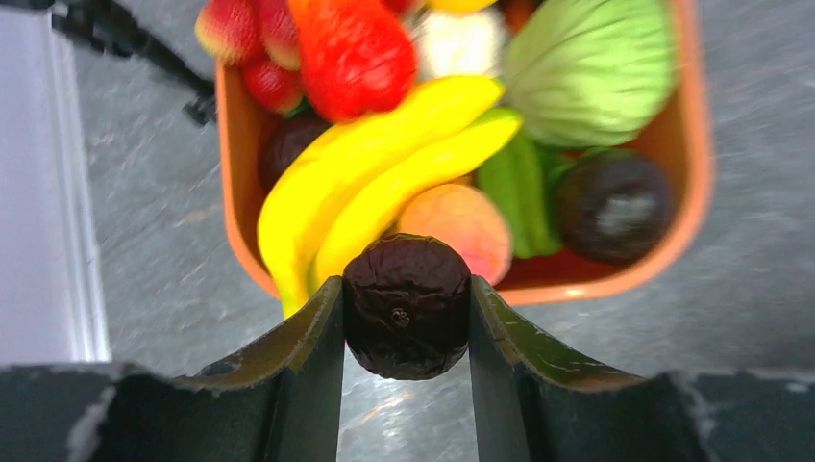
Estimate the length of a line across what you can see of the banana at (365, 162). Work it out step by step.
Physical span ≈ 13.7 cm
Endpoints: (266, 266), (447, 77)
Apparent span = sqrt((447 - 266)^2 + (266 - 77)^2) = 262 px
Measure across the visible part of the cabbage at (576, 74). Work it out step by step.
Physical span ≈ 9.3 cm
Endpoints: (504, 74), (675, 74)
Apparent span = 675 - 504 = 171 px
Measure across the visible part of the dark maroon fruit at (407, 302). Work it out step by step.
Physical span ≈ 4.8 cm
Endpoints: (407, 234), (407, 379)
Apparent span = 379 - 234 = 145 px
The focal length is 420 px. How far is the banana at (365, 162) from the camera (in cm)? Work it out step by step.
Distance = focal length * physical span / apparent span = 420 * 13.7 / 262 = 22.0 cm
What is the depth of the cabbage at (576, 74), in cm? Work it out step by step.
Distance = focal length * physical span / apparent span = 420 * 9.3 / 171 = 22.8 cm
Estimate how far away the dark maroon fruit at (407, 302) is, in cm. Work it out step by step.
Distance = focal length * physical span / apparent span = 420 * 4.8 / 145 = 13.9 cm
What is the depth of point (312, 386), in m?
0.09
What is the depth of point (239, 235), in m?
0.24
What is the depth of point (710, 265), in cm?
38.6
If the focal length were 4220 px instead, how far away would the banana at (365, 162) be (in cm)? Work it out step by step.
Distance = focal length * physical span / apparent span = 4220 * 13.7 / 262 = 220.7 cm
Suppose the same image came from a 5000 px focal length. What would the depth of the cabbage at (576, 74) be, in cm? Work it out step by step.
Distance = focal length * physical span / apparent span = 5000 * 9.3 / 171 = 271.9 cm
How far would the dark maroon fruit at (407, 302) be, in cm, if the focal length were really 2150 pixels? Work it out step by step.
Distance = focal length * physical span / apparent span = 2150 * 4.8 / 145 = 71.2 cm
